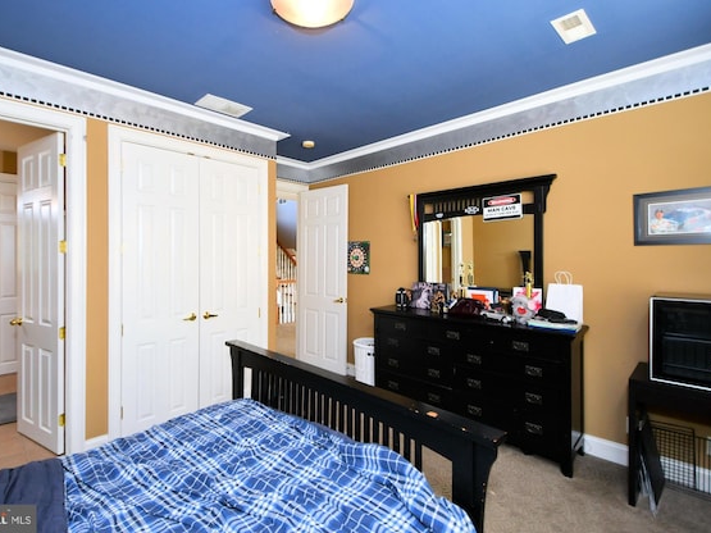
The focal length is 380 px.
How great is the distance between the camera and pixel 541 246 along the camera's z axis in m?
2.96

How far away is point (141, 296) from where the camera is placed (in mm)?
2992

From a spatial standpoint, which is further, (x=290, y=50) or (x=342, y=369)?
(x=342, y=369)

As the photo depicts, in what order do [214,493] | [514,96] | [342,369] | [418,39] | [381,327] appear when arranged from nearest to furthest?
[214,493], [418,39], [514,96], [381,327], [342,369]

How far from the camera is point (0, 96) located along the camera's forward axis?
2419 mm

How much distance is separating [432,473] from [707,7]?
9.66 ft

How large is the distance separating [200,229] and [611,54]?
3.20 metres

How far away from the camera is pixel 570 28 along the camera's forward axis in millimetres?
2032

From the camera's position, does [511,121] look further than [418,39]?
Yes

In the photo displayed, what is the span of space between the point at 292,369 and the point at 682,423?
245 cm

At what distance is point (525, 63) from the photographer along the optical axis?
2.40 metres

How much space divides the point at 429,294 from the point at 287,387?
6.34 feet

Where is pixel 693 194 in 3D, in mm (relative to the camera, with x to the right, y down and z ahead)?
(2075, -444, 2333)

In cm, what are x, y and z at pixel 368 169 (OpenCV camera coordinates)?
(14, -108, 431)

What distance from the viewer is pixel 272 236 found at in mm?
3830

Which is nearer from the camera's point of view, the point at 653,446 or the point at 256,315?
the point at 653,446

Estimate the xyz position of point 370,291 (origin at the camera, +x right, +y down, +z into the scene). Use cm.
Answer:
(17, 28, 431)

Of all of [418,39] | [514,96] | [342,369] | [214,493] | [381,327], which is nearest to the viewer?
[214,493]

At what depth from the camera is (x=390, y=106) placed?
10.1 ft

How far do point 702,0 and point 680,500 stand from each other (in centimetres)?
264

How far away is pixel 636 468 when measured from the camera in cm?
213

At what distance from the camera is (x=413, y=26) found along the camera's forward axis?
2028 millimetres

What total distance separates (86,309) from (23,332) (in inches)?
30.2
